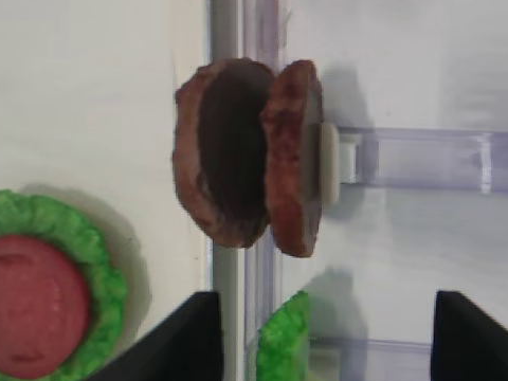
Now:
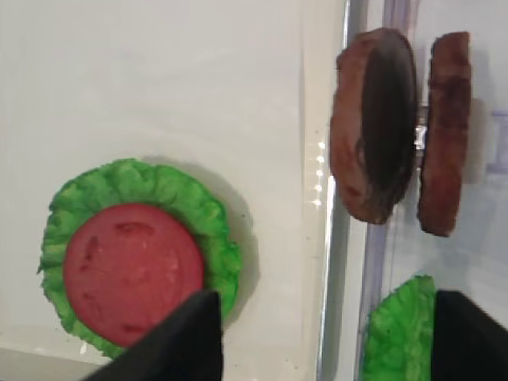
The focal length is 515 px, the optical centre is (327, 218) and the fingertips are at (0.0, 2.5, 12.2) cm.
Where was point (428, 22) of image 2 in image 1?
[296, 42]
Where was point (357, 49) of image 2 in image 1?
[193, 84]
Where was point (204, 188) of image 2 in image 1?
[82, 217]
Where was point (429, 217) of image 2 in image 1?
[280, 242]
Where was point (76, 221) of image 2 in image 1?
out of view
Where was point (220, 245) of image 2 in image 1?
[103, 271]
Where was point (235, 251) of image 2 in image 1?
[119, 276]
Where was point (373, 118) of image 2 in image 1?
[217, 150]
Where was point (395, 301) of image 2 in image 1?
[283, 315]
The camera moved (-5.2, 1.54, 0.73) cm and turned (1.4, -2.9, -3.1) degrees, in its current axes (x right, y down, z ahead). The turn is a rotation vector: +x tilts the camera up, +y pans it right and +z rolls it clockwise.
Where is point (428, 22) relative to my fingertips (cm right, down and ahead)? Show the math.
Same point in image 1: (296, 42)
Lens distortion: small
With the camera's turn undone = (296, 42) rotated by (-1.4, 2.9, 3.1) degrees = (331, 55)
Shift in x = 331 - 428 = -97 px
Pixels from centre = 331 - 327 = 4 px
Depth = (focal length * move right - pixels from centre * move ahead) / shift = (515 * (-5.2) - 4 * 0.73) / (-97) = (-2678 - 2.92) / (-97) = -2680.92 / (-97) = 27.6 cm
Right of the camera ≈ 5.3 cm
Down from the camera ≈ -10.4 cm
Offset = (right, down, depth) - fingertips = (5.3, -10.4, 27.6) - (0.0, 2.5, 12.2) = (5.3, -12.9, 15.4) cm
Between the fingers? no
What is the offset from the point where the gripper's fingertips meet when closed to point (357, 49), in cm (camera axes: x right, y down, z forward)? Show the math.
Same point in image 1: (193, 84)
Lens distortion: small
With the camera's turn undone = (193, 84) rotated by (-1.4, 2.9, 3.1) degrees = (228, 93)
Shift in x = 228 - 357 = -129 px
Pixels from centre = 228 - 327 = -99 px
Depth = (focal length * move right - pixels from centre * move ahead) / shift = (515 * (-5.2) - (-99) * 0.73) / (-129) = (-2678 - (-72.27)) / (-129) = -2605.73 / (-129) = 20.2 cm
Right of the camera = (x - centre x) * depth / focal length = (357 - 327) * 20.2 / 515 = 1.2 cm
Down from the camera = (y - centre y) * depth / focal length = (49 - 218) * 20.2 / 515 = -6.6 cm
Offset = (right, down, depth) - fingertips = (1.2, -6.6, 20.2) - (0.0, 2.5, 12.2) = (1.2, -9.1, 8.0) cm
Between the fingers? no
